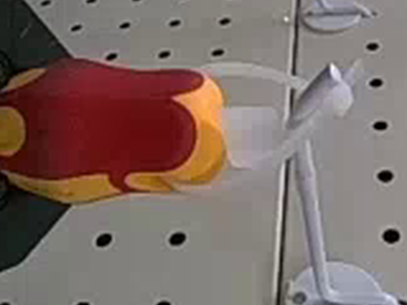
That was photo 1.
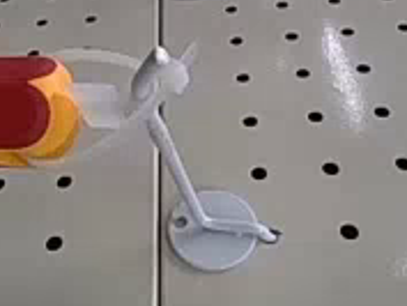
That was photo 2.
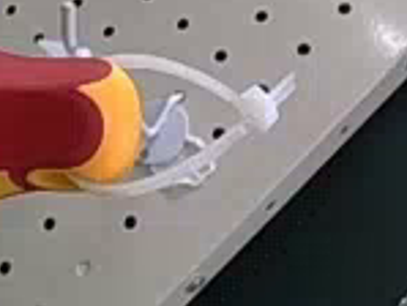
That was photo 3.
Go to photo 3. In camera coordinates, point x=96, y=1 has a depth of 12.7 inches.
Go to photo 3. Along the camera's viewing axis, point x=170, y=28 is 12.1 inches out.
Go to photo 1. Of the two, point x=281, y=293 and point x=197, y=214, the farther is point x=197, y=214.
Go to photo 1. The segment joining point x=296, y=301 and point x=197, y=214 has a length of 2.2 inches.
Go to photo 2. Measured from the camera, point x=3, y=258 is 7.3 inches away.
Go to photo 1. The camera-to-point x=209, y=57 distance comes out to 11.5 inches.
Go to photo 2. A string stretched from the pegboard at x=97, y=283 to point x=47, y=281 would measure 0.7 inches.
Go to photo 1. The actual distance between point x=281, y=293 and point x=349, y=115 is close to 3.6 inches.
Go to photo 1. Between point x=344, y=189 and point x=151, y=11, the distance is 6.9 inches.
